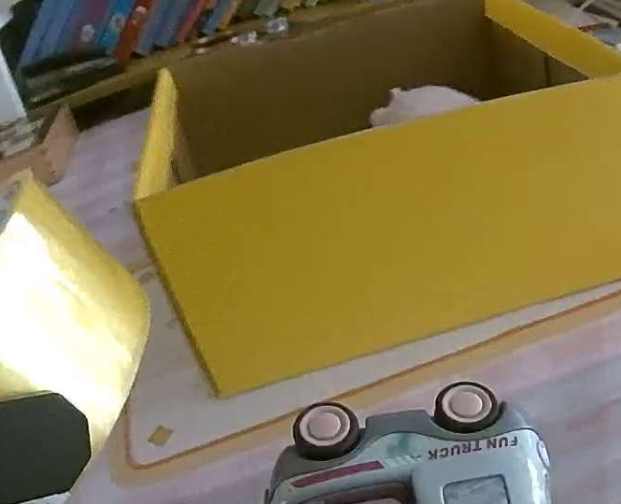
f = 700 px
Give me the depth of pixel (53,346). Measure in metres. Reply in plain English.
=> Pixel (53,346) is at a depth of 0.121 metres.
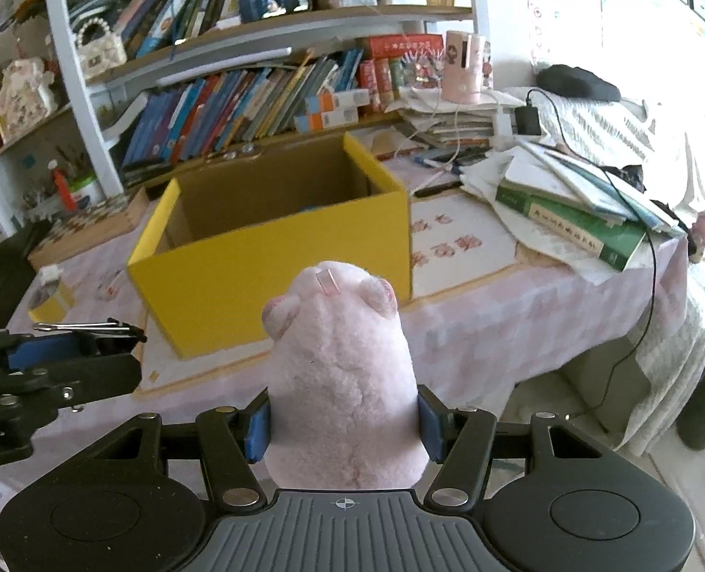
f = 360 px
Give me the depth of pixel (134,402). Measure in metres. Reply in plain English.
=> Pixel (134,402) is at a depth of 0.284 metres.
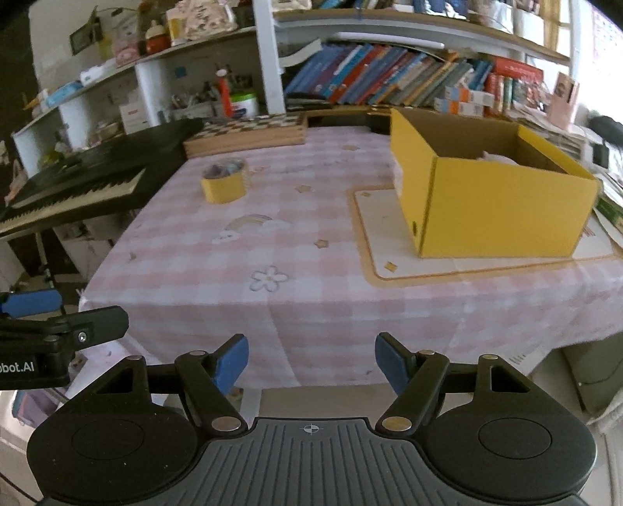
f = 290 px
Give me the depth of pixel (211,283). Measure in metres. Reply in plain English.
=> Pixel (211,283) is at a depth of 0.303 metres.
